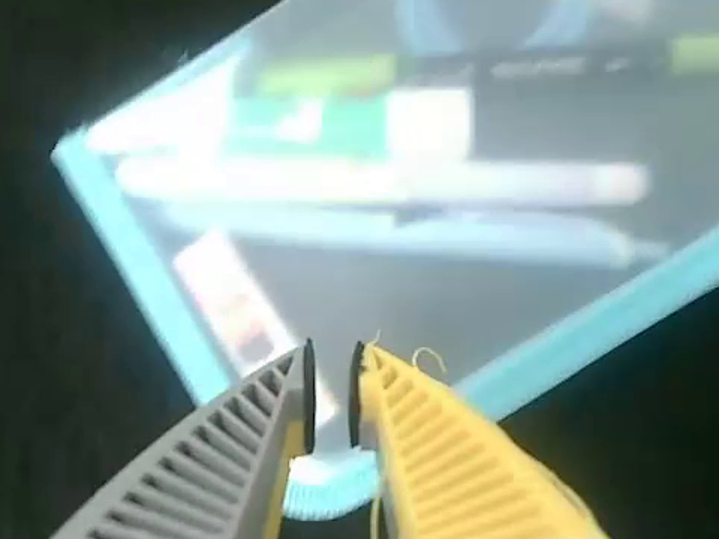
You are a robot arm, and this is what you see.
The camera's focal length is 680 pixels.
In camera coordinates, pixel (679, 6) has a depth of 20.6 centimeters.
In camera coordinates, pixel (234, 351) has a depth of 19.8 centimeters.
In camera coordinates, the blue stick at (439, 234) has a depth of 19.9 centimeters.
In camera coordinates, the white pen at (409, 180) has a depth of 20.4 centimeters.
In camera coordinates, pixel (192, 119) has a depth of 22.0 centimeters.
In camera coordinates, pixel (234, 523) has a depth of 8.7 centimeters.
